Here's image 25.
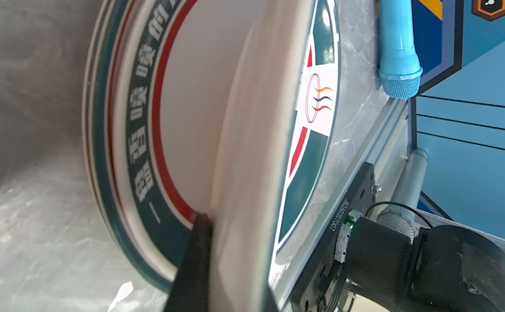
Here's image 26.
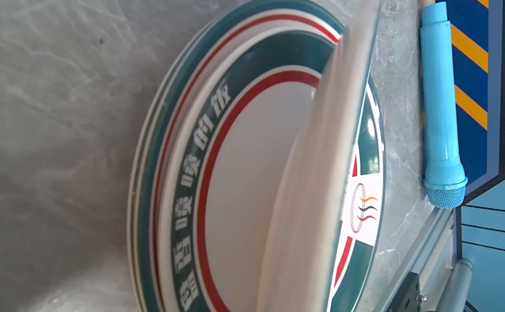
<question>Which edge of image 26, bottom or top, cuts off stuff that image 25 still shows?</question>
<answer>Bottom</answer>
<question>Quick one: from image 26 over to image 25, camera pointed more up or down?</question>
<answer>Down</answer>
